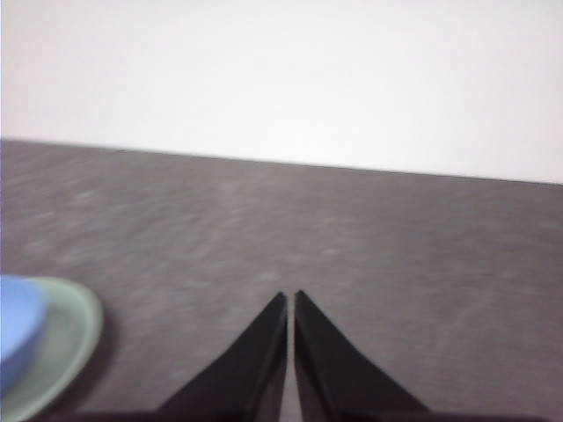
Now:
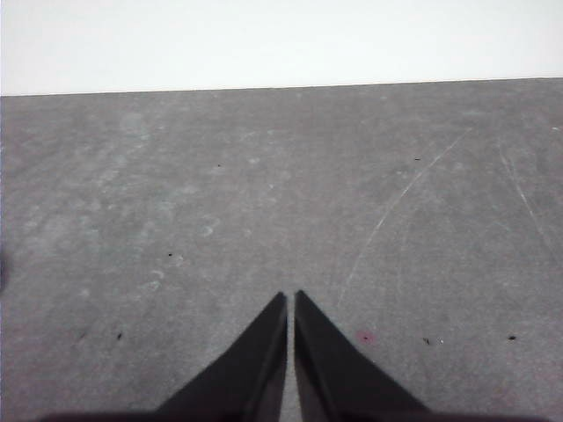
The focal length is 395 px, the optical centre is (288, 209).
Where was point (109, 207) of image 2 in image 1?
[208, 282]
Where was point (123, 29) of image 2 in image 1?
[232, 106]
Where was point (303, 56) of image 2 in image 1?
[388, 144]
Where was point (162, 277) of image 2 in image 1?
hidden
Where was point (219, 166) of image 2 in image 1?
[301, 251]
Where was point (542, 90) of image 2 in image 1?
out of view
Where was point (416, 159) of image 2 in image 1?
[488, 274]
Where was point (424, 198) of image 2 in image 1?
[492, 321]
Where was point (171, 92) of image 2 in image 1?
[263, 161]
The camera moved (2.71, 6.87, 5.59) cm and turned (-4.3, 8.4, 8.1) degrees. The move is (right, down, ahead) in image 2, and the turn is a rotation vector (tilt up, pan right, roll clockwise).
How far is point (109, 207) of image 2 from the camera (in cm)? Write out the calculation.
In image 1: (208, 282)
Lens distortion: small
Without the rotation = (208, 282) rotated by (4.3, -8.4, -8.1) degrees = (156, 269)
Parallax in y = 269 − 207 = 62 px
Pixels from centre = 269 − 209 = 60 px
Depth = (focal length × move down − pixels from centre × move ahead) / parallax = (395 × 6.87 − 60 × 5.59) / 62 = (2713.65 − 335.4) / 62 = 2378.25 / 62 = 38.4 cm
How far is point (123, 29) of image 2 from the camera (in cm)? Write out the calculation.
In image 1: (232, 106)
Lens distortion: small
Without the rotation = (232, 106) rotated by (4.3, -8.4, -8.1) degrees = (152, 83)
Parallax in y = 83 − 29 = 54 px
Pixels from centre = 83 − 209 = -126 px
Depth = (focal length × move down − pixels from centre × move ahead) / parallax = (395 × 6.87 − (-126) × 5.59) / 54 = (2713.65 − (-704.34)) / 54 = 3417.99 / 54 = 63.3 cm
